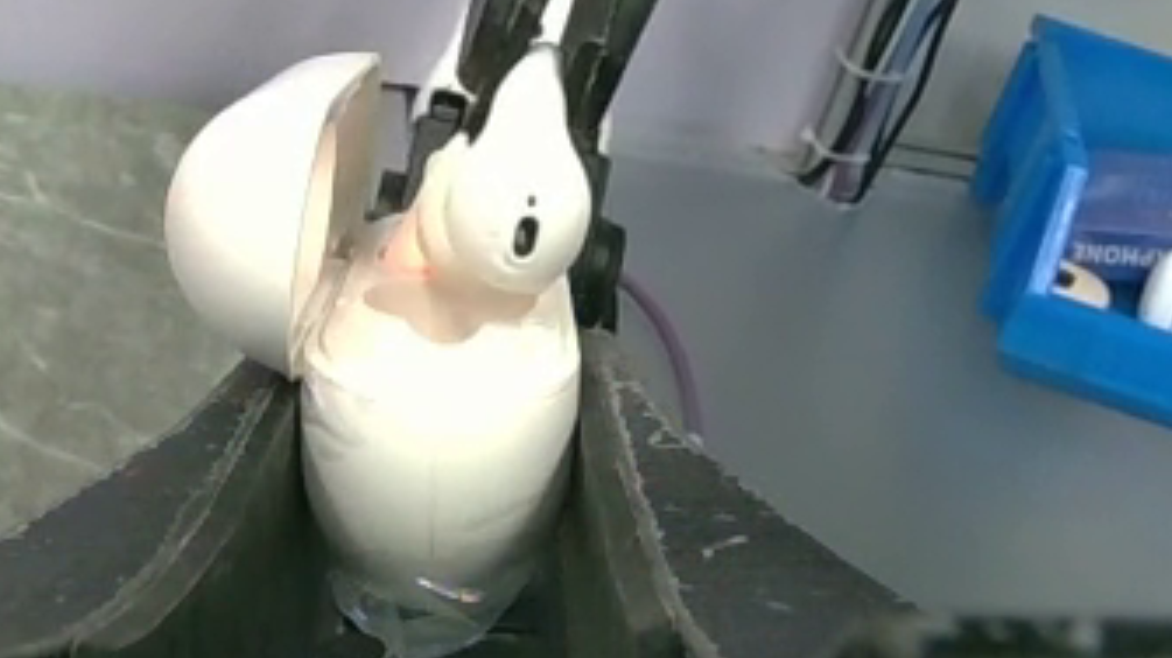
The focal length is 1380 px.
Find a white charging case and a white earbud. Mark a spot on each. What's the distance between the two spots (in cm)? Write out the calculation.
White charging case: at (435, 425), depth ≈ 10.7 cm
White earbud: at (516, 208), depth ≈ 11.2 cm
Offset in the image plane ≈ 1.8 cm
Depth offset = 11.2 − 10.7 = 0.5 cm
Distance = √(offset in the image plane² + depth offset²) = √(1.8² + 0.5²) = 1.9 cm
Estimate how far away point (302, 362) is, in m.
0.115
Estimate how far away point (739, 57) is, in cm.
81.0
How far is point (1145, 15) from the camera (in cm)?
82.7
